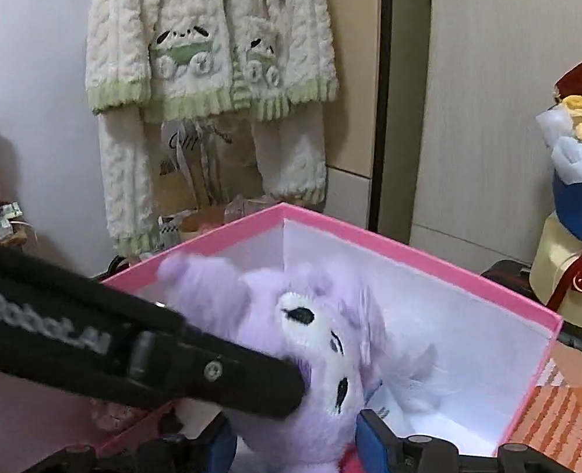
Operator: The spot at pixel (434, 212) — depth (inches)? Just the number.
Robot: 35.4
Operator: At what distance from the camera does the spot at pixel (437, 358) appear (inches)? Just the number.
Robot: 10.0
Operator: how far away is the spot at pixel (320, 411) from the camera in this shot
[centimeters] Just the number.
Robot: 12.8
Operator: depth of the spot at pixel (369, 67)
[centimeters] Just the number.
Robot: 99.6
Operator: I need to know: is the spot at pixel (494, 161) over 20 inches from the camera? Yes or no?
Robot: yes
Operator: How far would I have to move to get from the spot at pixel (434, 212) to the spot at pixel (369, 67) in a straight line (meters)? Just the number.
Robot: 0.392
